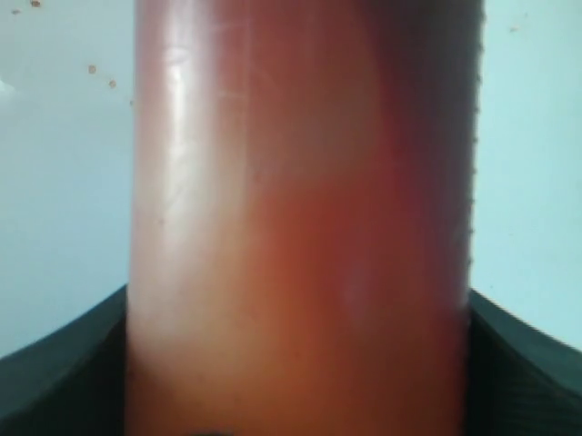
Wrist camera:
**Question:** Compute the depth of the spot at (481, 366) in camera coordinates.
Options: 0.087 m | 0.041 m
**Answer:** 0.087 m

**Question:** Not the pixel distance, the real one: how far is the spot at (216, 277) from the spot at (521, 284)?
Options: 0.053 m | 0.115 m | 0.542 m | 0.250 m
**Answer:** 0.250 m

**Question:** Which has more distance from the camera: the spot at (336, 302) or the spot at (521, 284)?
Options: the spot at (521, 284) | the spot at (336, 302)
**Answer:** the spot at (521, 284)

**Question:** How much distance separates the camera from the spot at (251, 152)?
Options: 0.034 m | 0.072 m | 0.310 m | 0.149 m
**Answer:** 0.072 m

**Question:** What's the distance from my viewpoint to the spot at (223, 65)?
Options: 0.071 m | 0.033 m | 0.340 m | 0.156 m
**Answer:** 0.071 m

**Question:** the depth at the spot at (401, 391)?
Options: 0.146 m | 0.269 m | 0.079 m | 0.043 m
**Answer:** 0.079 m

**Question:** how far is it the spot at (223, 65) to the spot at (401, 391)
Options: 0.088 m | 0.063 m | 0.045 m | 0.032 m
**Answer:** 0.063 m

**Question:** From where this photo was taken, how far away is the spot at (216, 277)?
Options: 0.041 m | 0.074 m
**Answer:** 0.074 m

